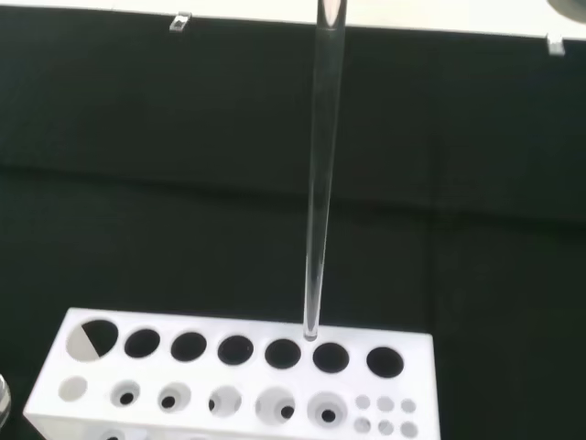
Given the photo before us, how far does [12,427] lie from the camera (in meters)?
0.40

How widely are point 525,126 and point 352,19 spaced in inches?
11.88

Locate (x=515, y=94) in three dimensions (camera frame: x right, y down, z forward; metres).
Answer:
(0.257, -0.148, 0.660)

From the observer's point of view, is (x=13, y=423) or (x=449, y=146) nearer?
(x=13, y=423)

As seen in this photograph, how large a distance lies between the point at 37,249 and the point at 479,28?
618 mm

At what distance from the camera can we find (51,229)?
52.9 cm

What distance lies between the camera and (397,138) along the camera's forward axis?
610mm

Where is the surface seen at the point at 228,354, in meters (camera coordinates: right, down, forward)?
(-0.041, 0.082, 0.343)

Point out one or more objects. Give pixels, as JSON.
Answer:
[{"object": "rod", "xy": [320, 183]}]

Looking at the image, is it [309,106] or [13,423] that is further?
[309,106]

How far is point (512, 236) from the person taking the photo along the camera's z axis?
511mm

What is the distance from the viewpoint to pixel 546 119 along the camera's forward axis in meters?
0.63

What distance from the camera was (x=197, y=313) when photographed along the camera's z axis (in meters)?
0.46

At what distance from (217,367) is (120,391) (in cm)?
5.7

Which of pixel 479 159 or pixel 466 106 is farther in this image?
pixel 466 106

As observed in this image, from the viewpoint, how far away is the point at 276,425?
306 millimetres

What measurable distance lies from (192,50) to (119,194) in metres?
0.28

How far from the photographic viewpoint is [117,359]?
332 millimetres
